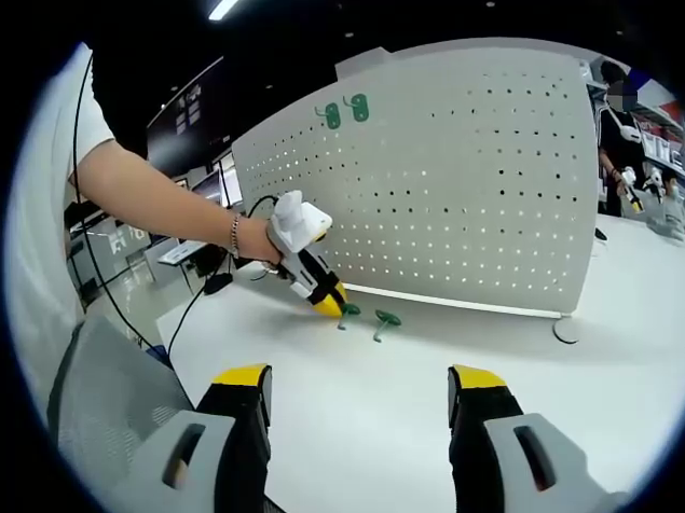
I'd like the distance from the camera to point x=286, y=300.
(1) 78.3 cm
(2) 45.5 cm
2
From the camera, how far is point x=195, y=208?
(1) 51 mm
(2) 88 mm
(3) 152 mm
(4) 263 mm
4
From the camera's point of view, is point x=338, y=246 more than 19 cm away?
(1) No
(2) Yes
2
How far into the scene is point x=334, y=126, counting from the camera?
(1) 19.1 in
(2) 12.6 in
2
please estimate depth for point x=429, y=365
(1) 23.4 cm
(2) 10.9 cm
1
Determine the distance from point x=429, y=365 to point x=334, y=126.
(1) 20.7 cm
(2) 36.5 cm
2
